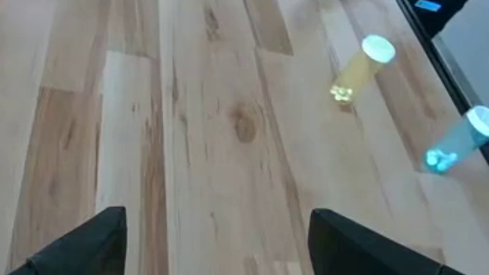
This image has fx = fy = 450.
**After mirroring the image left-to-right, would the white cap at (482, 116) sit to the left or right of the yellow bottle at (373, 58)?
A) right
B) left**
B

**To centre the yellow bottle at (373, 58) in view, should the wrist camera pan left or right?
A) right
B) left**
A

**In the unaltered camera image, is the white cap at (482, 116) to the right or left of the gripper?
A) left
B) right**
B

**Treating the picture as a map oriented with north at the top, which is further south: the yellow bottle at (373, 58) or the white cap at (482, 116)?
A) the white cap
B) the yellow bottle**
A

